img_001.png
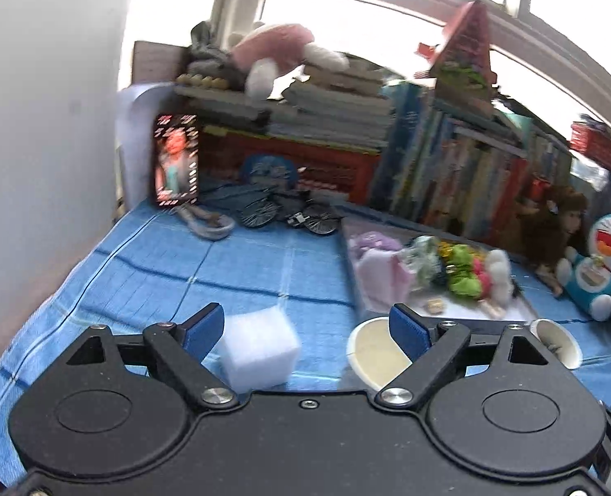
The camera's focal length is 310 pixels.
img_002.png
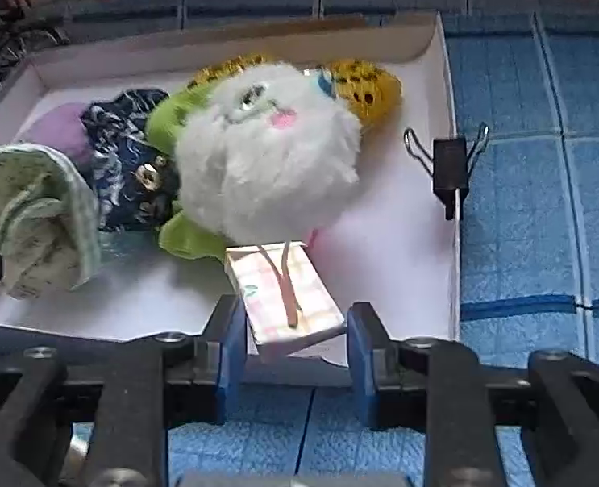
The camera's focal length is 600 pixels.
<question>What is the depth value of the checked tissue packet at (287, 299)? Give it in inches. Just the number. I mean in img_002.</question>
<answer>5.9</answer>
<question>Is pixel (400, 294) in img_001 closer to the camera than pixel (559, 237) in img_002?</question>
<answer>No.</answer>
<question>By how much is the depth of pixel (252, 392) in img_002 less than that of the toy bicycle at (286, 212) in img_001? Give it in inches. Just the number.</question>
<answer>11.1</answer>
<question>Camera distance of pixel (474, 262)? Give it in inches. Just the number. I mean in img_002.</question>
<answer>10.2</answer>
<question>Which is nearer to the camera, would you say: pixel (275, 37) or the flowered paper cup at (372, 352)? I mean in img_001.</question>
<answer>flowered paper cup at (372, 352)</answer>
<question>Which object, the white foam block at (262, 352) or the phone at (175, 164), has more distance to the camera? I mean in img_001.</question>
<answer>phone</answer>
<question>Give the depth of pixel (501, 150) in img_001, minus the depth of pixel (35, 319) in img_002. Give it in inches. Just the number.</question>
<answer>11.1</answer>
